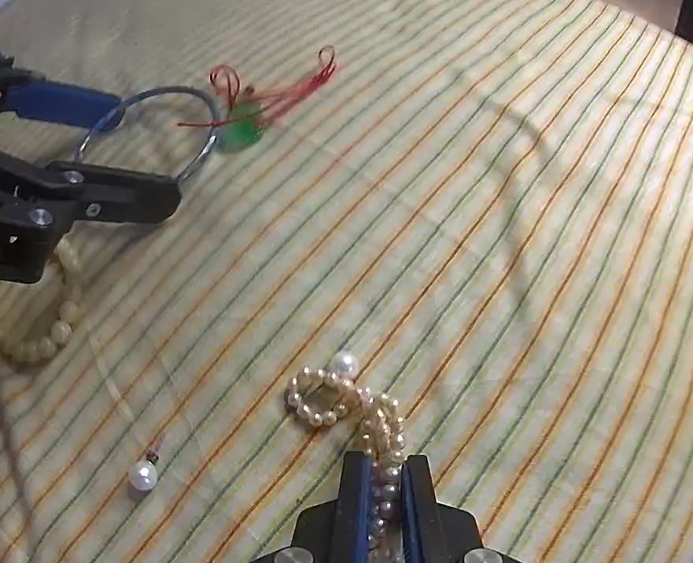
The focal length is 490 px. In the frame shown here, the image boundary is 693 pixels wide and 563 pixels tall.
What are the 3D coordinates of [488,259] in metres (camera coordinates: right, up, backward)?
(0.047, 0.008, -0.155)

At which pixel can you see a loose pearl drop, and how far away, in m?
(144, 476), 0.124 m

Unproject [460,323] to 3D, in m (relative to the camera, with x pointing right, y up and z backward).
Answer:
(0.035, -0.013, -0.145)

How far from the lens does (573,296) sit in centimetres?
14.6

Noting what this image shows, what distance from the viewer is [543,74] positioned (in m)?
0.206

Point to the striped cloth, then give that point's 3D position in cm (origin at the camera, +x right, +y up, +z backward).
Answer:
[529, 185], at (6.8, 3.7, -17.0)

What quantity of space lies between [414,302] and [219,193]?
85mm

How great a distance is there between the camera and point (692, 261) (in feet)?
0.490

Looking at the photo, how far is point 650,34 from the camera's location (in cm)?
23.1

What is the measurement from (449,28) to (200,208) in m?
0.160

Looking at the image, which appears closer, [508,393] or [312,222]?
[508,393]

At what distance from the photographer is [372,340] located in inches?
5.71

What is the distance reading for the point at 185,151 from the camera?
0.193m

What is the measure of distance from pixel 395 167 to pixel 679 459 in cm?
14.2

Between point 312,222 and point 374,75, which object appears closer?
point 312,222

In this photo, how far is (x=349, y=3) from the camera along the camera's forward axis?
0.809 feet

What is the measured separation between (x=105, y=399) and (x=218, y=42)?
19.1cm

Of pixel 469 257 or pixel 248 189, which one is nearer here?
pixel 469 257

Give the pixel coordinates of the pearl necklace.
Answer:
(352, 407)

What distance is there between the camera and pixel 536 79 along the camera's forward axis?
0.666 ft
